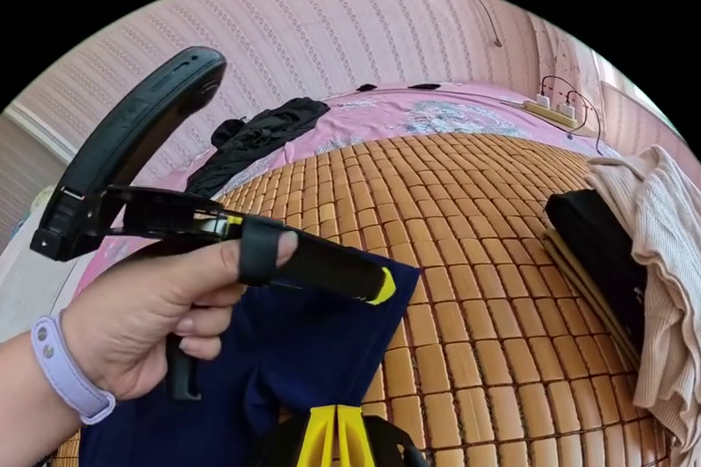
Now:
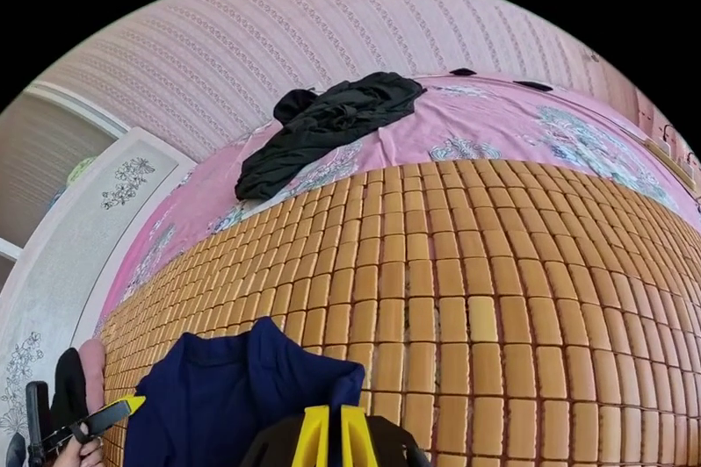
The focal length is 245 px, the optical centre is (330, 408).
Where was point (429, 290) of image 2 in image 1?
[299, 211]
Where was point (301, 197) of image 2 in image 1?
[229, 193]
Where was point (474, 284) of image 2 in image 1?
[324, 202]
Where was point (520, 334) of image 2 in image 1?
[349, 212]
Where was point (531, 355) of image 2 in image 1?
[356, 217]
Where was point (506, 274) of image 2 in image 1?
[343, 192]
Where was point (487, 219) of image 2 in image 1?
[339, 174]
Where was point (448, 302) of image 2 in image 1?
[308, 213]
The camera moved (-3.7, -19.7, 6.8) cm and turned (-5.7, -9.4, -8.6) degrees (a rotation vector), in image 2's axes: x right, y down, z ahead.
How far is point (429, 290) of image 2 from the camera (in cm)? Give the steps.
Same point in image 1: (299, 211)
Lens distortion: too large to triangulate
Estimated depth ≈ 17.3 cm
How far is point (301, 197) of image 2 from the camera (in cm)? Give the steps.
Same point in image 1: (229, 193)
Lens distortion: too large to triangulate
Estimated depth ≈ 28.5 cm
